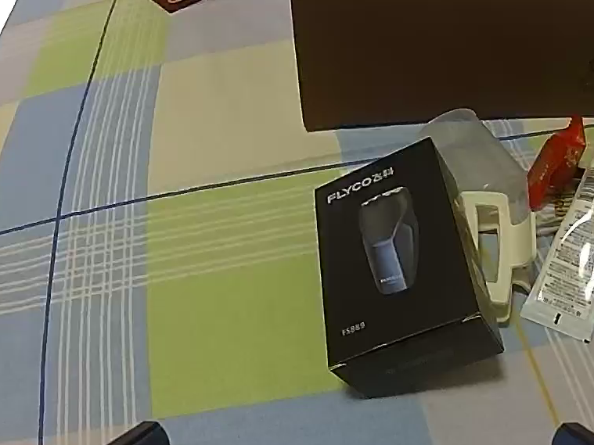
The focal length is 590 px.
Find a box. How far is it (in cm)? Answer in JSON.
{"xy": [406, 310], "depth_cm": 27.2}
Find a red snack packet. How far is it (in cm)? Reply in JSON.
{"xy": [554, 165], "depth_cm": 34.9}
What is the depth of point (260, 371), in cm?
31.9
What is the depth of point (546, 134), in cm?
43.7
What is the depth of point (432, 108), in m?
0.419
